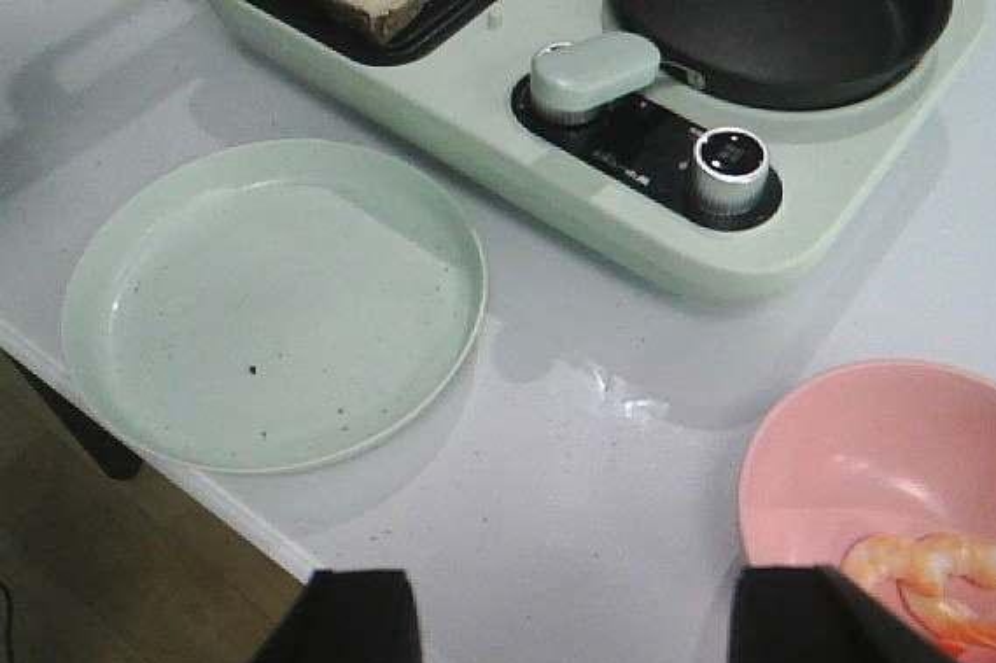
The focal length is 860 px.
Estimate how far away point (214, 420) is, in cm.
37.1
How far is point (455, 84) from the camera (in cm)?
40.2
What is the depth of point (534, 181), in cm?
38.1
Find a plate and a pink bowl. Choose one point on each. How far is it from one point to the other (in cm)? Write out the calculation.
Plate: pixel (277, 305), depth ≈ 40.4 cm
Pink bowl: pixel (912, 450), depth ≈ 35.0 cm
Offset in the image plane ≈ 28.2 cm
Depth offset = 40.4 - 35.0 = 5.4 cm
Straight-line distance = √(offset in the image plane² + depth offset²) = √(28.2² + 5.4²) = 28.7 cm
